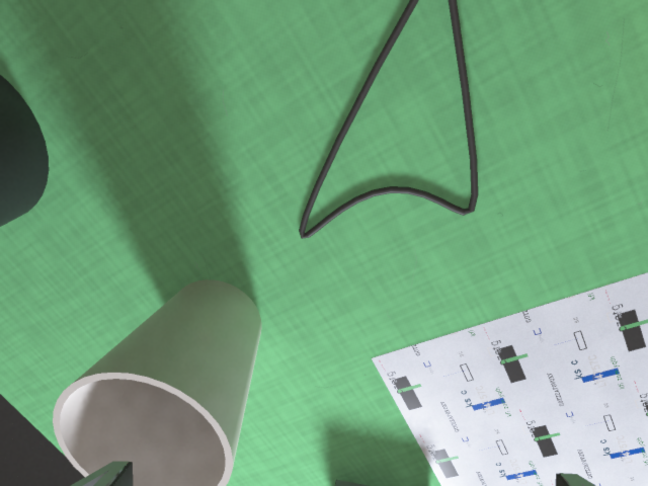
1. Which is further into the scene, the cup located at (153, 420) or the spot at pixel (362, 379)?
spot at pixel (362, 379)
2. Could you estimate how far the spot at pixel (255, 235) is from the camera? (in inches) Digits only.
9.6
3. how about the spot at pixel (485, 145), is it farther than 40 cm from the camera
no
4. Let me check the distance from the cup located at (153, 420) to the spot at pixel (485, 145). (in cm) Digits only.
20.6
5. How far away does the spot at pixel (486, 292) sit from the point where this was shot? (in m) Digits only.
0.240
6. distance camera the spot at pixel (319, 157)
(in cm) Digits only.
22.2
